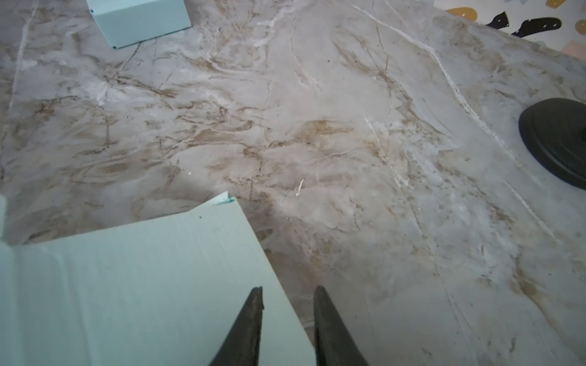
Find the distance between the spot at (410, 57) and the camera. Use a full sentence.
Along the camera's viewing axis, the spot at (410, 57) is 294 millimeters out.
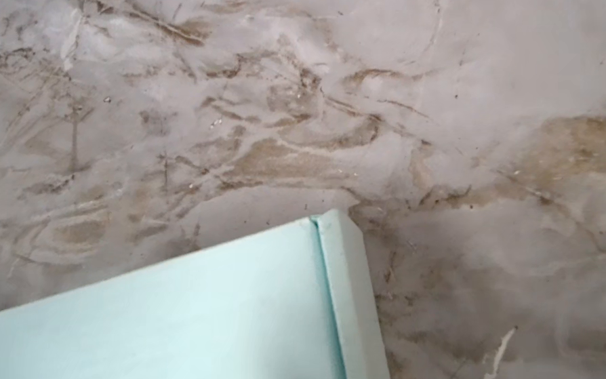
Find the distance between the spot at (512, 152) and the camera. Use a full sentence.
Along the camera's viewing axis, the spot at (512, 152) is 155 millimeters out.
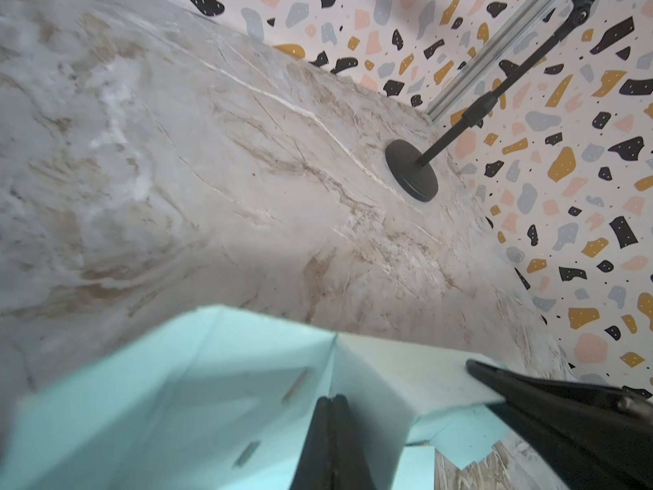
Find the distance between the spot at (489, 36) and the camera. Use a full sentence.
Along the camera's viewing axis, the spot at (489, 36) is 614 millimeters out.
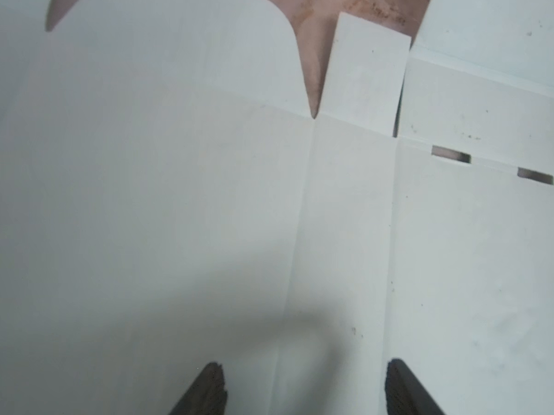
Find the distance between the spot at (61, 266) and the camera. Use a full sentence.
Along the camera's viewing axis, the spot at (61, 266) is 104 millimeters out.
